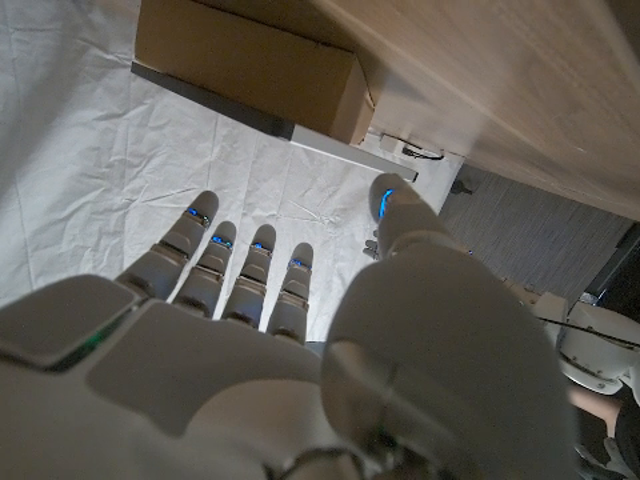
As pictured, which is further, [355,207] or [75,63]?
[355,207]

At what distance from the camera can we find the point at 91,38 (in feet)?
1.77

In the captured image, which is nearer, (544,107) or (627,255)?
(544,107)

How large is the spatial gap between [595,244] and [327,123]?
2000 millimetres

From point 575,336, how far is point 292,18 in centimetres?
46.3

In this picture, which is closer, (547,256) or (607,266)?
(607,266)

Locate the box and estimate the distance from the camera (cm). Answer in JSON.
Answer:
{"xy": [248, 60], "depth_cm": 25.1}

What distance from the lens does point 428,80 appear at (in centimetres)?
24.8

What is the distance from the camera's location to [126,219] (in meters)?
0.71

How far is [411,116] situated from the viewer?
471mm

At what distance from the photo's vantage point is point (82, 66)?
542 mm

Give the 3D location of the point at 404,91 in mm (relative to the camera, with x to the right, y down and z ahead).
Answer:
(83, -139, 316)

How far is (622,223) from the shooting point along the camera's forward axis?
5.346 feet

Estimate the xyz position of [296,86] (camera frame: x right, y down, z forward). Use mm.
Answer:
(-21, -117, 246)

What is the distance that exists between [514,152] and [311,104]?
0.32m

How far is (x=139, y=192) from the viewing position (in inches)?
27.46

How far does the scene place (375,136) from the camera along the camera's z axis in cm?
102.8

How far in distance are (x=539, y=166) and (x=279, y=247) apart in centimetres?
71.2
